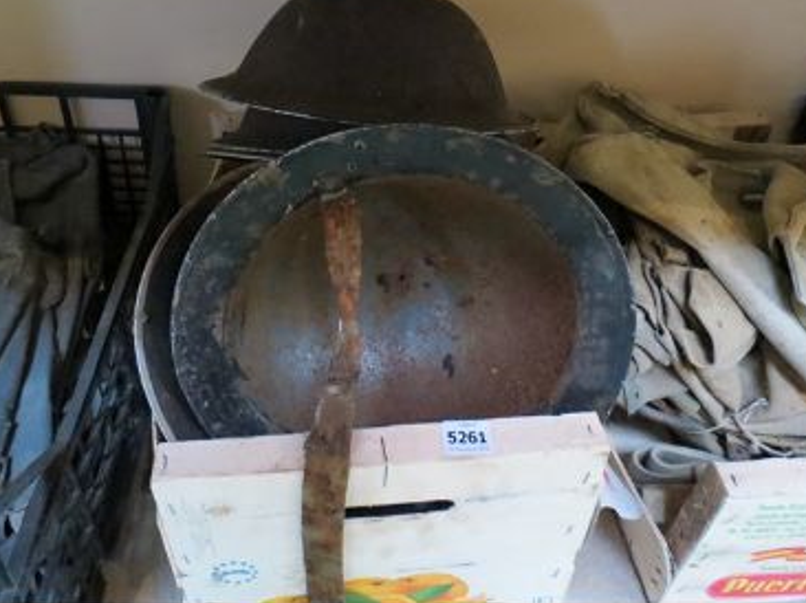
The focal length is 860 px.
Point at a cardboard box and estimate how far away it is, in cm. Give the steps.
Location: (390, 542)
Edges: (161, 524), (597, 502)
Apparent size = √((597 - 161)² + (524 - 502)²) = 437 px
True size ≈ 26.8 cm
Depth = focal length · true size / apparent size = 860 · 26.8 / 437 = 52.7 cm
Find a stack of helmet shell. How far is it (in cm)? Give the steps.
Location: (426, 221)
Edges: (170, 225), (619, 251)
Apparent size = √((619 - 170)² + (251 - 225)²) = 450 px
True size ≈ 30.8 cm
Depth = focal length · true size / apparent size = 860 · 30.8 / 450 = 58.9 cm
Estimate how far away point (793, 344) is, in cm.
64.8
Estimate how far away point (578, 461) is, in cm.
50.9
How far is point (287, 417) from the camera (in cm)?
58.7
